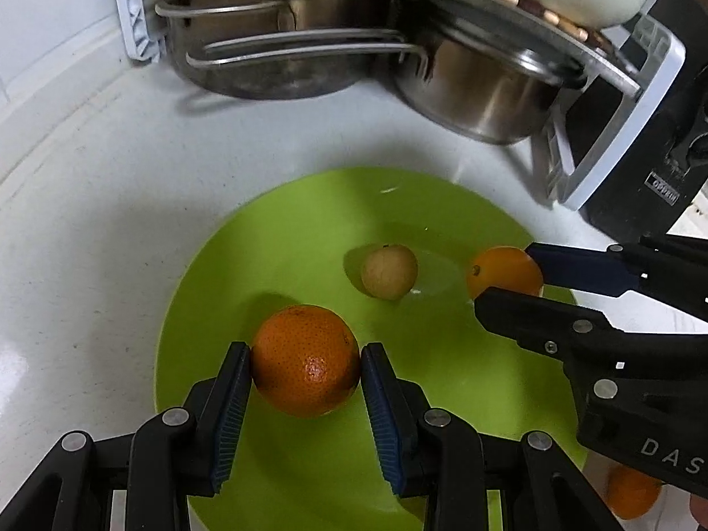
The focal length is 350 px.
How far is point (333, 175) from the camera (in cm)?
18.9
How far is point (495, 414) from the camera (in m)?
0.143
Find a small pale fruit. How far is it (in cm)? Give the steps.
Pixel: (390, 267)
Edge pixels: (361, 272), (418, 272)
Apparent size = 418 - 361 = 57 px
Real size ~ 2.7 cm
Distance from the camera = focal length * real size / apparent size = 350 * 2.7 / 57 = 16.6 cm
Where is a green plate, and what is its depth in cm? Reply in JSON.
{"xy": [308, 510], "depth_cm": 11.5}
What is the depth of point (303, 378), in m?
0.109
